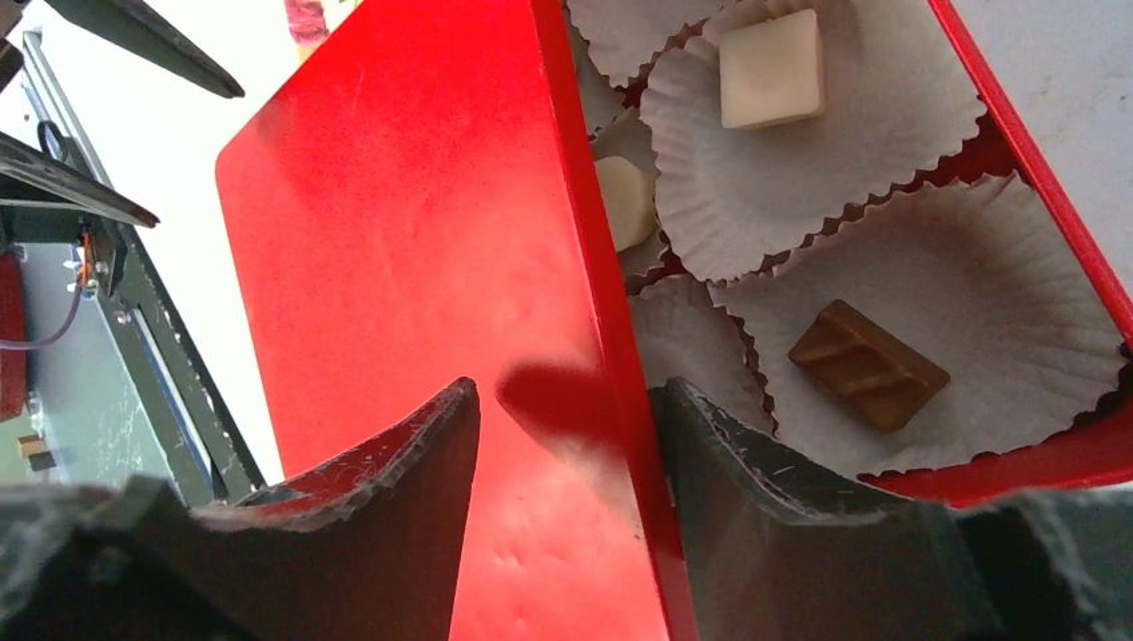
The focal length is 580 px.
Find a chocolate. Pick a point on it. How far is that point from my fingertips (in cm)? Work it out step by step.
Where the fingertips would meet: pixel (568, 391), depth ≈ 14.9 cm
Chocolate: pixel (875, 373), depth ≈ 15.3 cm
Ahead = object depth − fingertip depth = 15.3 − 14.9 = 0.4 cm
Right of the fingertips ≈ 8.2 cm
Down from the fingertips ≈ -0.4 cm
Total distance = √(ahead² + right² + down²) = √(0.4² + 8.2² + (-0.4)²) = 8.2 cm
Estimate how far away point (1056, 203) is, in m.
0.137
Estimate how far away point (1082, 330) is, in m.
0.137
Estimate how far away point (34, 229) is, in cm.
56.4
